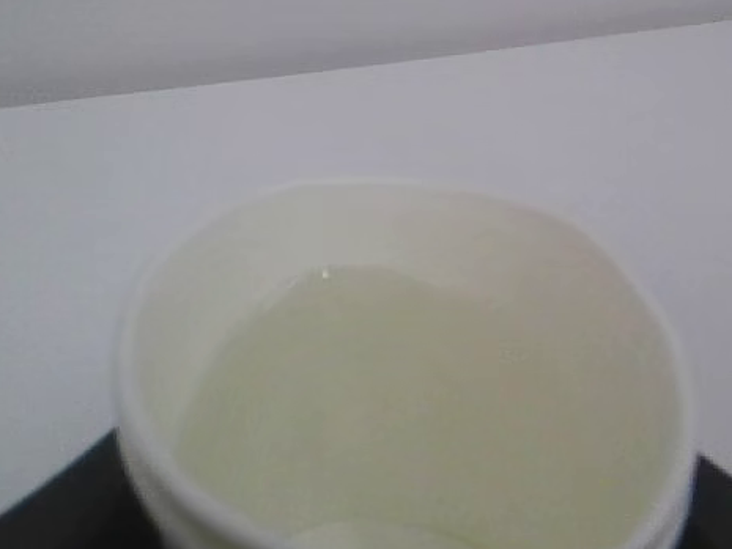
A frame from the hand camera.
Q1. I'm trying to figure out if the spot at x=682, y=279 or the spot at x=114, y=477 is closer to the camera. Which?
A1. The spot at x=114, y=477.

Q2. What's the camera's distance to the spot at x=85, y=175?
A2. Approx. 27.4 centimeters.

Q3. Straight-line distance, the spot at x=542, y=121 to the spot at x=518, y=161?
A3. Approx. 3.9 centimeters.

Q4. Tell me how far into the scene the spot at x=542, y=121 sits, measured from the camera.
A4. Approx. 33.0 centimeters.

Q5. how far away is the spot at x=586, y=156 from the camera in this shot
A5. Approx. 30.7 centimeters.

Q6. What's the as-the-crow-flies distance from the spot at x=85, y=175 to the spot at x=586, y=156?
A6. Approx. 19.0 centimeters.

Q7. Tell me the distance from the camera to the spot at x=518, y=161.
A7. Approx. 30.1 centimeters.

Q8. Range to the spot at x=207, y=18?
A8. Approx. 34.4 centimeters.

